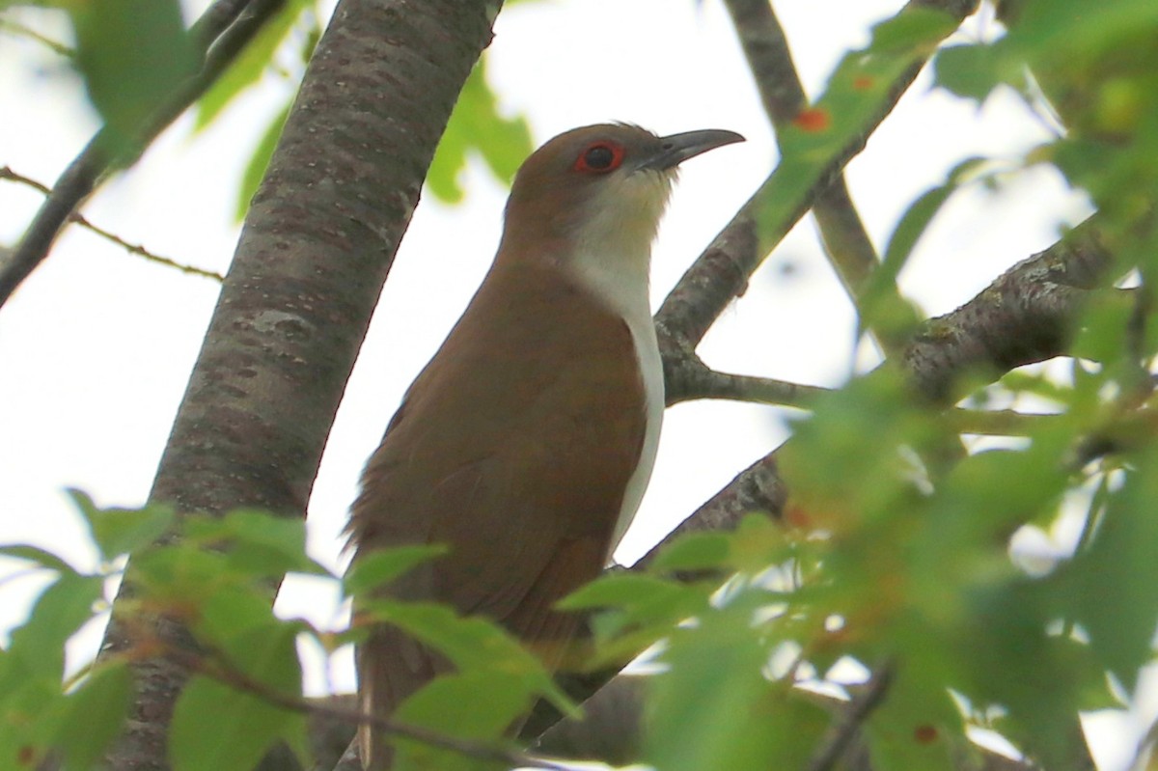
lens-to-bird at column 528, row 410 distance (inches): 21.5
